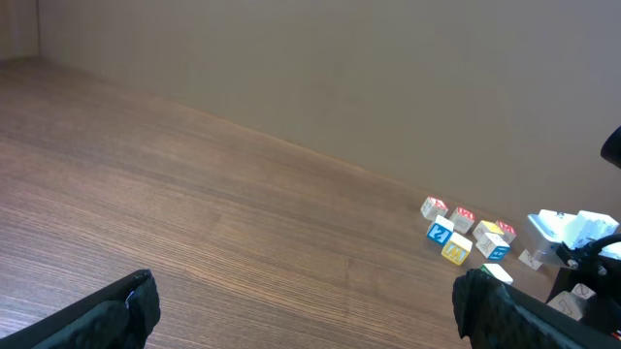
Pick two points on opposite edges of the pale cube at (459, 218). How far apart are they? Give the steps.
Physical span ≈ 3.8 cm
Edges: (451, 215), (472, 225)
Apparent span = √((472 - 451)² + (225 - 215)²) = 23 px
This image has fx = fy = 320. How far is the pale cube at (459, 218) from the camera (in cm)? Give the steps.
Depth = focal length · physical span / apparent span = 320 · 3.8 / 23 = 52.9 cm
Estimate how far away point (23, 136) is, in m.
0.377
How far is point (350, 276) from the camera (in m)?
0.354
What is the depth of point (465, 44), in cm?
53.1
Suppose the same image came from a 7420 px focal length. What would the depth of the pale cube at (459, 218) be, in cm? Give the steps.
Depth = focal length · physical span / apparent span = 7420 · 3.8 / 23 = 1225.9 cm
